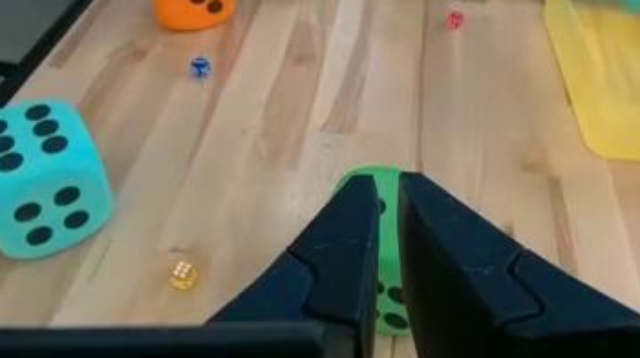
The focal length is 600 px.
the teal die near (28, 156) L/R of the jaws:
left
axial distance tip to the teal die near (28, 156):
252 mm
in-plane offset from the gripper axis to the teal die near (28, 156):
left: 213 mm, then down: 110 mm
